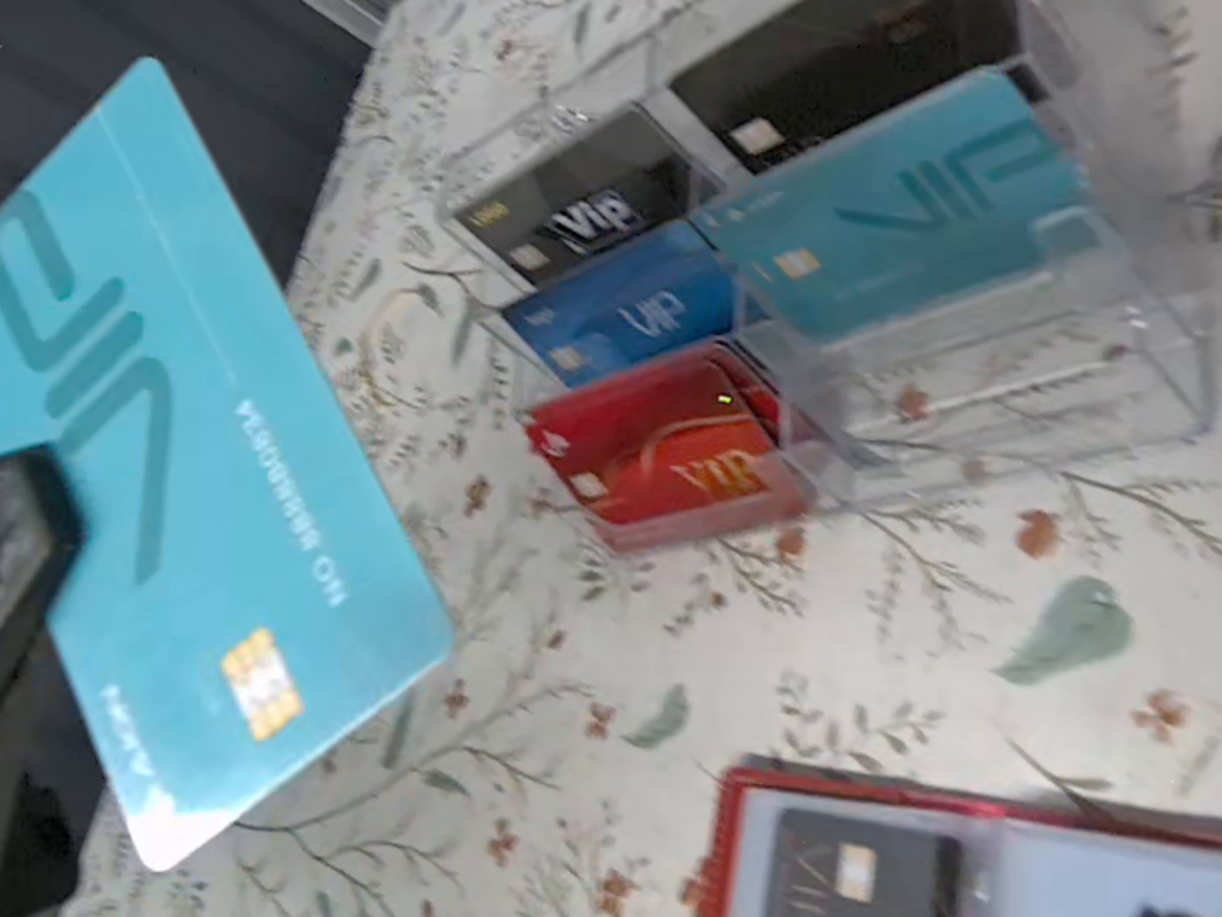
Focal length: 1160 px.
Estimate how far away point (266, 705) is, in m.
0.14
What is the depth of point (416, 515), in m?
0.52
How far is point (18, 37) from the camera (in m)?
0.72
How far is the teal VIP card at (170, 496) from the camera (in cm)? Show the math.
True size ≈ 8.6 cm
Endpoints: (13, 194), (309, 762)
Size in the image = √((309 - 13)² + (762 - 194)²) = 640 px
Depth = focal length × true size / size in the image = 1160 × 8.6 / 640 = 15.6 cm
